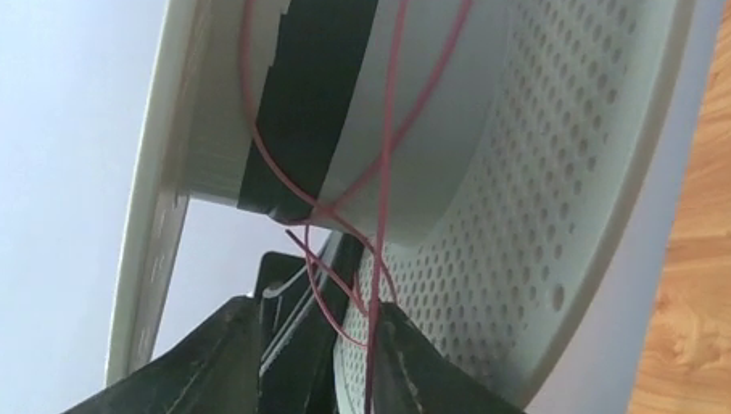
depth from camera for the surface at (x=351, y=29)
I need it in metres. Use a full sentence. In camera coordinates, the surface at (x=351, y=29) has a depth of 0.149 m.
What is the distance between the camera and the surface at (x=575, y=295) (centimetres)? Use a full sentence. The estimated depth of the surface at (x=575, y=295) from the camera is 10.2 cm.
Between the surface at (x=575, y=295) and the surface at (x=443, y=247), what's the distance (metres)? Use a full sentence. The segment joining the surface at (x=575, y=295) and the surface at (x=443, y=247) has a length of 0.055 m.
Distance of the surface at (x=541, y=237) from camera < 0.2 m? Yep
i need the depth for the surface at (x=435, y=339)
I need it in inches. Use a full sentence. Looking through the camera, the surface at (x=435, y=339) is about 5.9 in away.
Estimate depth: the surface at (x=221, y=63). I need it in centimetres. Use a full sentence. The surface at (x=221, y=63) lies at roughly 14.5 cm from the camera.
